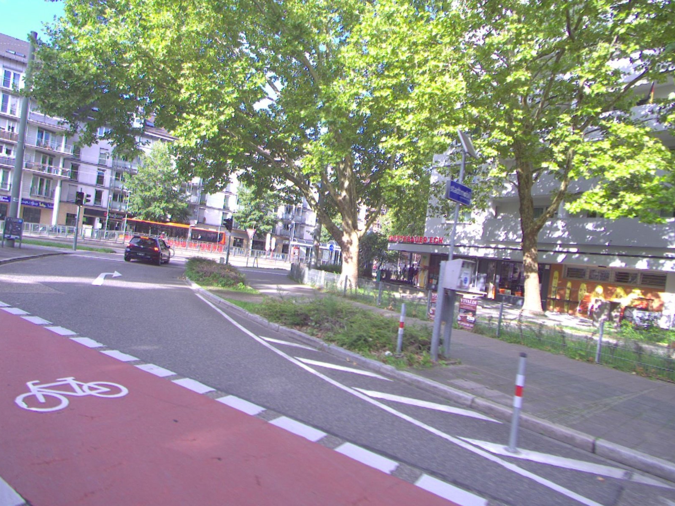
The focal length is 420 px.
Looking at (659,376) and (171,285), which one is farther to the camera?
(171,285)

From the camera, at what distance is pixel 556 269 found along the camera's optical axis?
2419 cm

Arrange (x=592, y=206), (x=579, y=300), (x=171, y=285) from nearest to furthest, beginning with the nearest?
(x=592, y=206) < (x=171, y=285) < (x=579, y=300)

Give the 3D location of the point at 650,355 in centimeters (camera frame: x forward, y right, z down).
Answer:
(997, 743, 235)

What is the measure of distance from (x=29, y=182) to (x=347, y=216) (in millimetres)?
47883

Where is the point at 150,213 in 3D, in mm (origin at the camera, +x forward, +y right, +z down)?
(54636, -24648, -4931)

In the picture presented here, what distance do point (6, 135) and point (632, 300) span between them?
198 ft

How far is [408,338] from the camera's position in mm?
7203

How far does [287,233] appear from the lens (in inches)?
2884

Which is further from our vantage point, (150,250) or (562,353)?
(150,250)

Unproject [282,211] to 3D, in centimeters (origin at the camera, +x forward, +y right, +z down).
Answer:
(7398, -973, -707)

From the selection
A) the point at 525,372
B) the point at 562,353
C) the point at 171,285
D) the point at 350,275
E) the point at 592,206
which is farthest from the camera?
the point at 350,275

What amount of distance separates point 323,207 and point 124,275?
546 inches

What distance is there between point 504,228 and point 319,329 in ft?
70.7

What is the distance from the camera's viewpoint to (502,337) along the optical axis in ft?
35.1

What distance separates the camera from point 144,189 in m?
54.3

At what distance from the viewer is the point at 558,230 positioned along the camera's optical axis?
2402 cm

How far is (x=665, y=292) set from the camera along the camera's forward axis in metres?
20.1

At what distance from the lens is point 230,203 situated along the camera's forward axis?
2688 inches

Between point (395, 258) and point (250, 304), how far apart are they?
1006 inches

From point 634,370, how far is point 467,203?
4.95 metres

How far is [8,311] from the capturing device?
6586 mm

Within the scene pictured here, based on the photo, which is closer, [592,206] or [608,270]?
[592,206]
